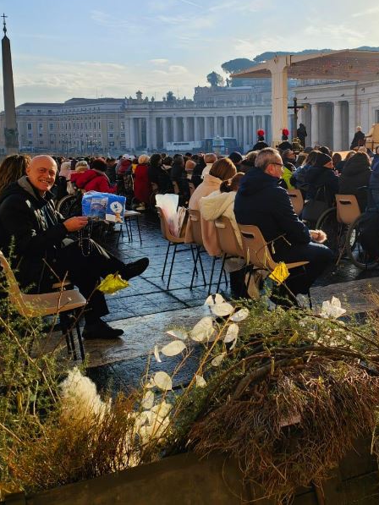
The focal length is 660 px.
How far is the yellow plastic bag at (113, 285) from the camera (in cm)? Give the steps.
Edge pixels: (98, 290), (121, 277)
True size ≈ 12.7 cm
Size in pixels = √((121 - 98)² + (290 - 277)²) = 26 px
Distance from the camera = focal length · true size / size in pixels = 660 · 12.7 / 26 = 322.4 cm
